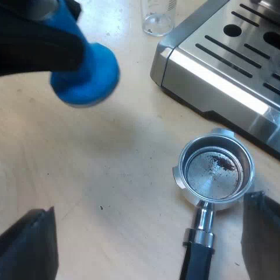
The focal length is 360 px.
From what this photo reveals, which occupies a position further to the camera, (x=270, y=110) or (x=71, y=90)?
(x=270, y=110)

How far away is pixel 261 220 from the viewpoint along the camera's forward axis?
98 millimetres

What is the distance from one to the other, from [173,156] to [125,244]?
10.0cm

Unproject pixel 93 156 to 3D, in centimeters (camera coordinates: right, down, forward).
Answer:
(-4.8, 1.7, 36.5)

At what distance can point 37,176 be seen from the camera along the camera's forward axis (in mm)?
356

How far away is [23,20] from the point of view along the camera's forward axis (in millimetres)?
199

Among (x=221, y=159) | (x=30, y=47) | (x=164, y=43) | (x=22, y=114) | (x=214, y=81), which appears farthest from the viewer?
(x=22, y=114)

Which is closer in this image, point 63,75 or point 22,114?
point 63,75

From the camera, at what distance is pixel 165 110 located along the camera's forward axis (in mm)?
392

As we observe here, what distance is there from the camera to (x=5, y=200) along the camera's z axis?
0.34m

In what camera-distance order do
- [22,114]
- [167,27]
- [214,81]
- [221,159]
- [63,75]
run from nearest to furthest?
[63,75] → [221,159] → [214,81] → [22,114] → [167,27]

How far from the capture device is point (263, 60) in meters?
0.35

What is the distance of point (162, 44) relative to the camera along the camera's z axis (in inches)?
14.55

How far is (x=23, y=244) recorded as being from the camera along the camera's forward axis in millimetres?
87

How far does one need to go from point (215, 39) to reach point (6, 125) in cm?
23.9

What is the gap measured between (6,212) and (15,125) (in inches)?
3.88

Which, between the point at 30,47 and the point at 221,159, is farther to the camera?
the point at 221,159

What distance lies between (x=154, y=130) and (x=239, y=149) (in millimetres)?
110

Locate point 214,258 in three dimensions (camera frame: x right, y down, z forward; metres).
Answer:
(0.065, 0.104, 0.311)

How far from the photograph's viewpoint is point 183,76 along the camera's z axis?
0.36 metres

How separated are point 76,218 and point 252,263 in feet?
0.81

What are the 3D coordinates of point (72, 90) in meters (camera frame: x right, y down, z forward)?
(-0.046, -0.034, 0.246)

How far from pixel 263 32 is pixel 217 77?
0.253ft
